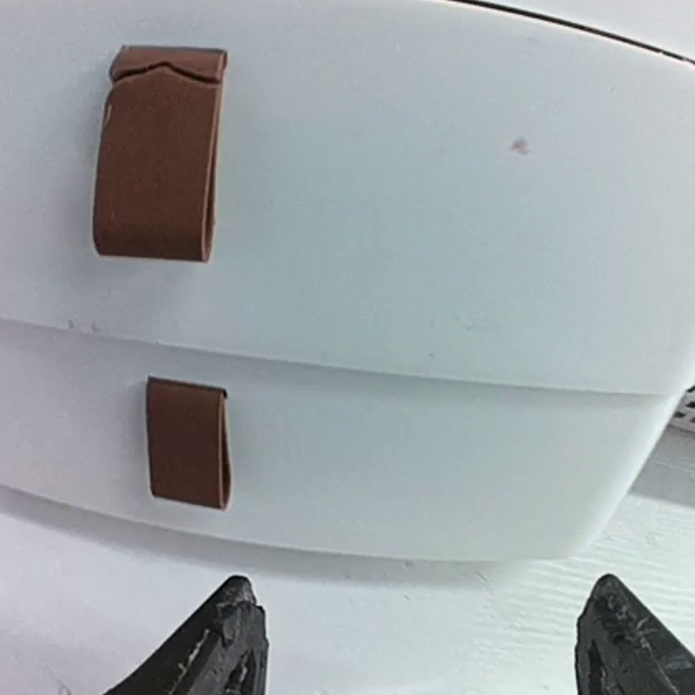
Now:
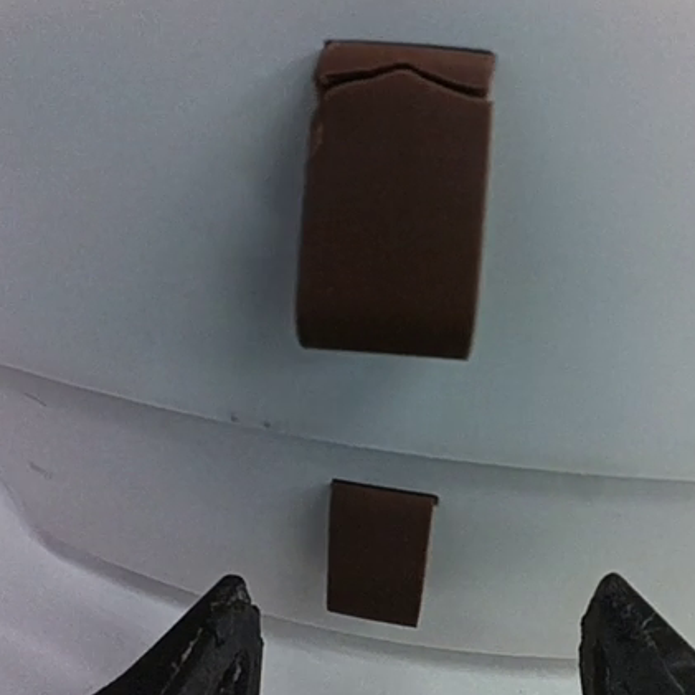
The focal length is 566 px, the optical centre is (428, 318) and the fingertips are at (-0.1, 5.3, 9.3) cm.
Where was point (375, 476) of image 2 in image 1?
[178, 373]
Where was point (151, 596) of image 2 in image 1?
[28, 516]
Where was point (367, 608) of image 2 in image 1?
[182, 493]
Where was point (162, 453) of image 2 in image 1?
[26, 368]
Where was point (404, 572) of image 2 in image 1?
[207, 458]
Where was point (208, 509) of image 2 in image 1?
[63, 416]
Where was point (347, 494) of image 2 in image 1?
[158, 390]
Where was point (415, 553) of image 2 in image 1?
[213, 441]
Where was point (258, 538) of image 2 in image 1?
[99, 439]
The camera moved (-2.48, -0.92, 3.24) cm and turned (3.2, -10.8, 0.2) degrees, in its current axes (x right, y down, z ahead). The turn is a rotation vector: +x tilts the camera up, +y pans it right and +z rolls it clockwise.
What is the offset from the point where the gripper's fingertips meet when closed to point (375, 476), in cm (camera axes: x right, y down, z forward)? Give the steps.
Same point in image 1: (178, 373)
Lens distortion: too large to triangulate
Depth ≈ 11.0 cm
Right of the camera = (x − centre x) × depth ÷ focal length = (375 − 428) × 11.0 ÷ 566 = -1.0 cm
Down from the camera = (y − centre y) × depth ÷ focal length = (476 − 318) × 11.0 ÷ 566 = 3.1 cm
From the fingertips = (right, down, depth) − fingertips = (-1.0, 3.1, 11.0) − (-0.1, 5.3, 9.3) = (-0.9, -2.2, 1.7) cm
Between the fingers? no
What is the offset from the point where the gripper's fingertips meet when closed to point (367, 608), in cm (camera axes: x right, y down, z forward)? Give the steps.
Same point in image 1: (182, 493)
Lens distortion: too large to triangulate
Depth ≈ 11.6 cm
Right of the camera ≈ -1.4 cm
Down from the camera ≈ 6.6 cm
From the fingertips = (right, down, depth) − fingertips = (-1.4, 6.6, 11.6) − (-0.1, 5.3, 9.3) = (-1.3, 1.3, 2.3) cm
Between the fingers? no
